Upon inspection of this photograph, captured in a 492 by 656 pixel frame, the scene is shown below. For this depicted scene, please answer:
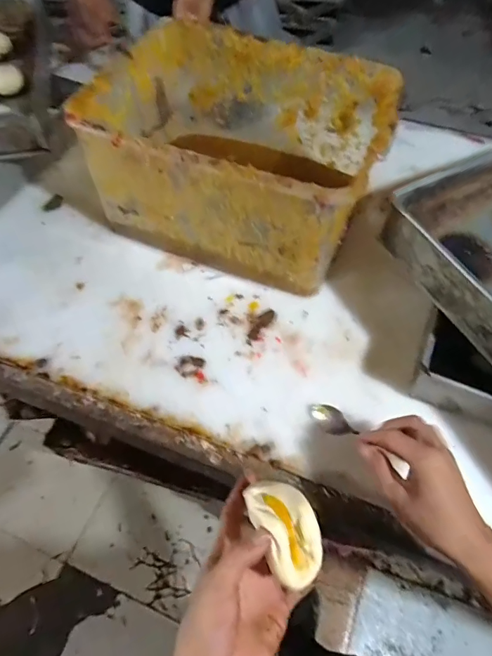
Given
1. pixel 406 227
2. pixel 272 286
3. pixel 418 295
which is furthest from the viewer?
pixel 272 286

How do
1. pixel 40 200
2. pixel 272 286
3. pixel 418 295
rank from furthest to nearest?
pixel 40 200 → pixel 272 286 → pixel 418 295

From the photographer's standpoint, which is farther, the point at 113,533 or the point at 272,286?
the point at 113,533

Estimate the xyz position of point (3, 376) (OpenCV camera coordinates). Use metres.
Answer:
(-0.307, 0.061, 0.545)

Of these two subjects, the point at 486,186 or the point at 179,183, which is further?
the point at 486,186

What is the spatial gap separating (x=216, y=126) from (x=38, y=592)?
124.5cm

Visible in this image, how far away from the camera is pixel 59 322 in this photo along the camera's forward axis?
22.56 inches

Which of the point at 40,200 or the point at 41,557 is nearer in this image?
the point at 40,200

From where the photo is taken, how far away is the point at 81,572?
1.191 m

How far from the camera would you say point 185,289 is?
1.985 ft

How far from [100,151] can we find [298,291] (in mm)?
305

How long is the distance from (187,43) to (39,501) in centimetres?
119.9

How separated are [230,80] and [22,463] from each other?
3.770 ft

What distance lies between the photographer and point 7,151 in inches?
24.31

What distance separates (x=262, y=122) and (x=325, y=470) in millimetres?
547

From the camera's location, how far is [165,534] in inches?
48.89

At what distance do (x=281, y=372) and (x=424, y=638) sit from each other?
3.386 ft

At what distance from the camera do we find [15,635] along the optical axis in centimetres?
111.3

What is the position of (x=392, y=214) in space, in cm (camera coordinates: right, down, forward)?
(17.2, -13.4, 50.7)

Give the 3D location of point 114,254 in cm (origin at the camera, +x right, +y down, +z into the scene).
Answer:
(-19.3, -10.8, 63.3)

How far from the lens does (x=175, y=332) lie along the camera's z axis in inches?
22.21

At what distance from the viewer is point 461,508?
357 mm

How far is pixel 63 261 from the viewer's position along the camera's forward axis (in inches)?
24.80
